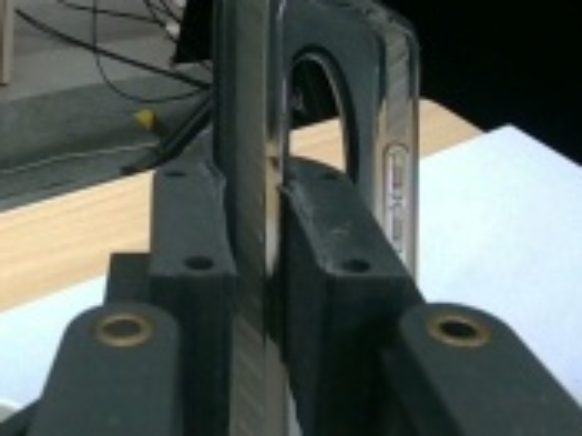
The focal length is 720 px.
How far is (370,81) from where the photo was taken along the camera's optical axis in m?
0.14

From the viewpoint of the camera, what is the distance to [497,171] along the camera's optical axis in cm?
63.6

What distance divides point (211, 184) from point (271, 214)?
0.033 feet

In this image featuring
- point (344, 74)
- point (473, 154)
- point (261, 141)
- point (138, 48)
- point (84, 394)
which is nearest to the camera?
point (84, 394)

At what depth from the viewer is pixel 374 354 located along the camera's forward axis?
84mm

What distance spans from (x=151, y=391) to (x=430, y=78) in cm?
137.7

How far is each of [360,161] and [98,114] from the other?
171.3cm

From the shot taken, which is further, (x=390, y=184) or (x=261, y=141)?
(x=390, y=184)

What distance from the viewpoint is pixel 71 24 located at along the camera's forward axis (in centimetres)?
209.8

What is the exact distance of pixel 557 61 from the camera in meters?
1.20

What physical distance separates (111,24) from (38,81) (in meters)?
0.43

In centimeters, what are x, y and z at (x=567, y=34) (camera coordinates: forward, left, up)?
(117.2, -42.3, 28.6)

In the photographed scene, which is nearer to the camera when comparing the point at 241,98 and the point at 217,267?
the point at 217,267

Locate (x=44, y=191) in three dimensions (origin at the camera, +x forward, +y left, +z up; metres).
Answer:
(1.492, 0.527, 0.056)

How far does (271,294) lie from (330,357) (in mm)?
19

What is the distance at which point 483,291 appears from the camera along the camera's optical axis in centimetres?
50.8

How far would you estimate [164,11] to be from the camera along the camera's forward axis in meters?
1.93

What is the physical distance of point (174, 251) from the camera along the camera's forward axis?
3.31 inches

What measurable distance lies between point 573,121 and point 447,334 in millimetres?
1217

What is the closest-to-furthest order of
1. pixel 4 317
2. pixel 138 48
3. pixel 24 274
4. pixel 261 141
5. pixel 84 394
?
pixel 84 394, pixel 261 141, pixel 4 317, pixel 24 274, pixel 138 48

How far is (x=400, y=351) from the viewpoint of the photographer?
74 millimetres

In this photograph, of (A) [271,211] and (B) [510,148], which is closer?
(A) [271,211]

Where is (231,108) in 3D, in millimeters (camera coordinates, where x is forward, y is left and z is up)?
(104, 9, 16)
